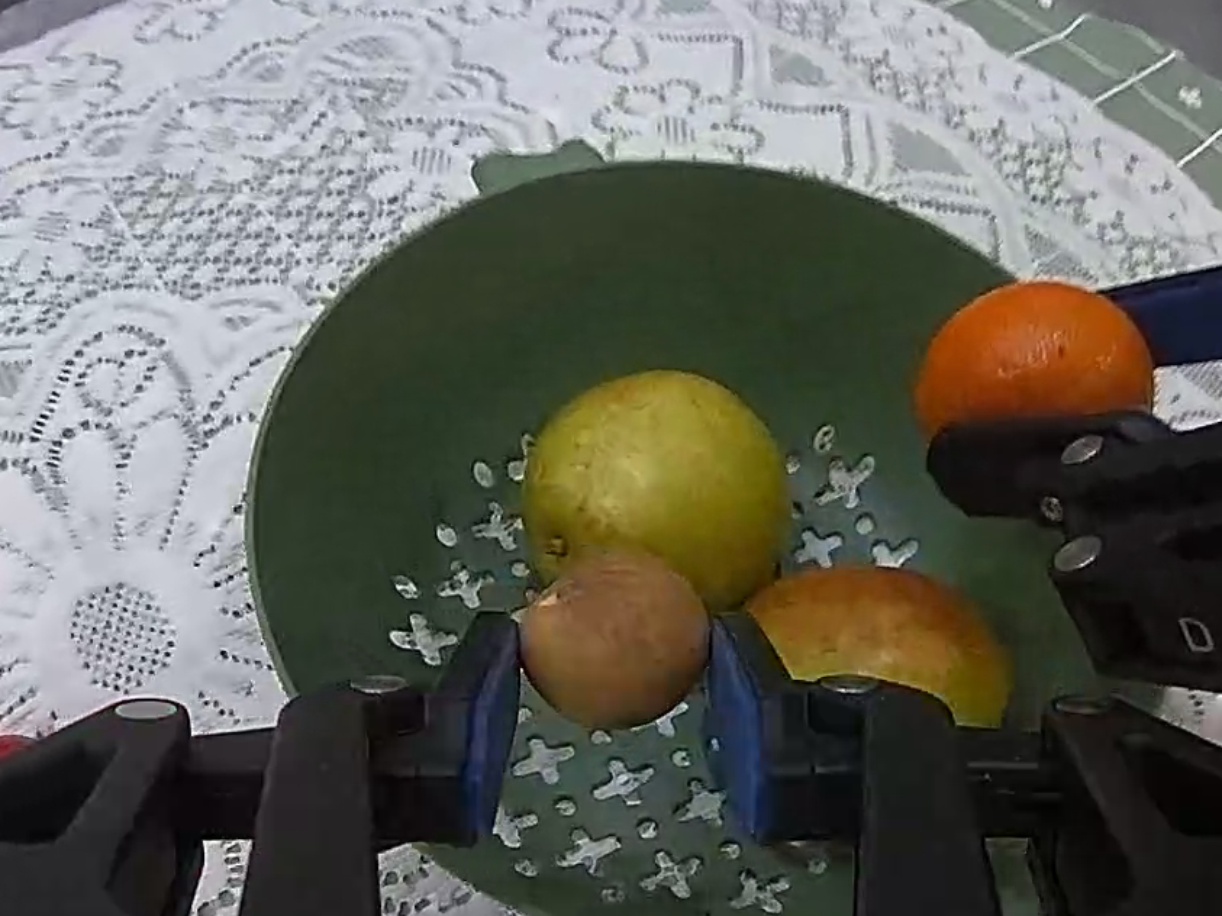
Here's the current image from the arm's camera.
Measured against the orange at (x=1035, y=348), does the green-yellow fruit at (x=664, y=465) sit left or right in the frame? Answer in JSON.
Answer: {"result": "left"}
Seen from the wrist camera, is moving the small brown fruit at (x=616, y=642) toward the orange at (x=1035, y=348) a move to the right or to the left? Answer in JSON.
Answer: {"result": "right"}
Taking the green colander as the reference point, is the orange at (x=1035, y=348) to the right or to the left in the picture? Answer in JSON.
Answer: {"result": "right"}
